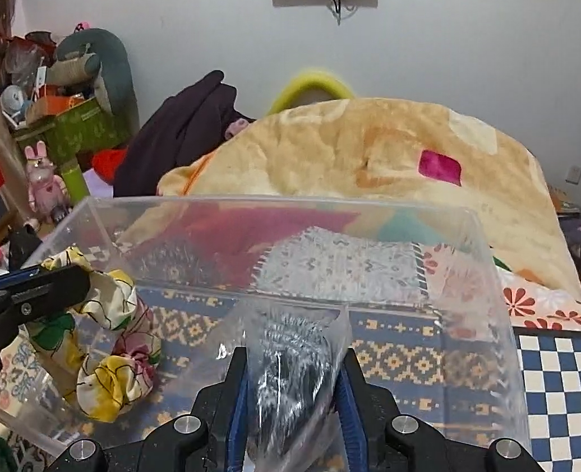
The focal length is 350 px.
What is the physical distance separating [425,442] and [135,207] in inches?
8.35

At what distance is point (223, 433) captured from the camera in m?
0.07

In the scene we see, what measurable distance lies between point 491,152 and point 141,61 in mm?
1576

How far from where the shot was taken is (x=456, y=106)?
4.244 feet

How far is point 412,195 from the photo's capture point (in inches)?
19.94

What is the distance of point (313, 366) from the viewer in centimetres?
10.1

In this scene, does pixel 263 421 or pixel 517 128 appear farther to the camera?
pixel 517 128

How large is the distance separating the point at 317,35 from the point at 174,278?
1.35m

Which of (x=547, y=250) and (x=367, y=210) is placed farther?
(x=547, y=250)

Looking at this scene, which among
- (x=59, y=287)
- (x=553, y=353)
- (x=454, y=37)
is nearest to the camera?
(x=59, y=287)

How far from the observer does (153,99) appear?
5.167 feet

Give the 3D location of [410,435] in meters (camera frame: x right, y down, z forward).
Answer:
(0.028, 0.045, 0.066)

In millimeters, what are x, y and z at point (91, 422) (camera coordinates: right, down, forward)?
(-122, 109, 162)

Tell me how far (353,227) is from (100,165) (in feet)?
3.54

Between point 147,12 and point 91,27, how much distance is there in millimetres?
371

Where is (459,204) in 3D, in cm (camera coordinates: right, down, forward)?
(26.5, -5.5, 50.0)

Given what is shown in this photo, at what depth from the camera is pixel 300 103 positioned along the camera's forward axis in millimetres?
1446

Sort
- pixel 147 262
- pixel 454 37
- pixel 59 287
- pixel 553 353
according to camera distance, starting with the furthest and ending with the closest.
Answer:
pixel 454 37, pixel 147 262, pixel 553 353, pixel 59 287

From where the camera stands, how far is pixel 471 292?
0.15 meters

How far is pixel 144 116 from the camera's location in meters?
1.64

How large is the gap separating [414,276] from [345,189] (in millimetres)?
418

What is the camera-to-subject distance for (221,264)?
22.9 cm

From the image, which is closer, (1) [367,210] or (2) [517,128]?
(1) [367,210]
